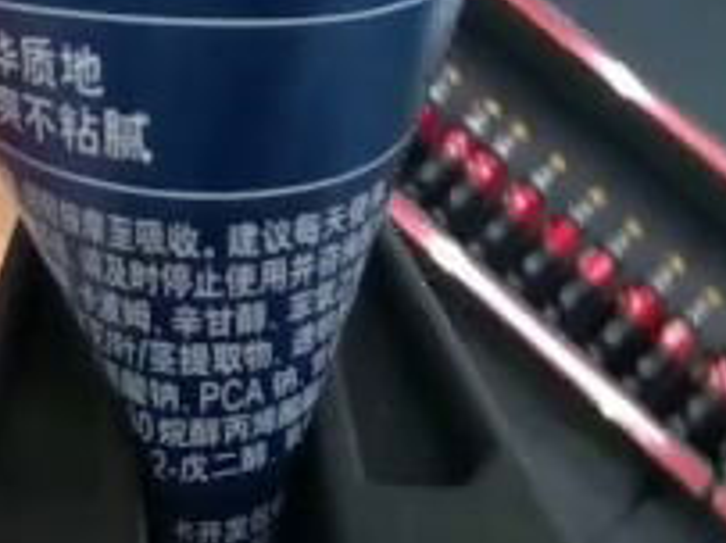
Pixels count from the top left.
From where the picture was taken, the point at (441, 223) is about 276.2 cm away.
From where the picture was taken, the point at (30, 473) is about 7.9 cm away.
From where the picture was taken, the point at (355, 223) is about 7.6 cm away.
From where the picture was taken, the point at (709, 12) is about 295.1 cm away.
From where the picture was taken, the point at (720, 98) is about 288.0 cm away.
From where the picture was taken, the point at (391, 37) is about 6.6 cm away.
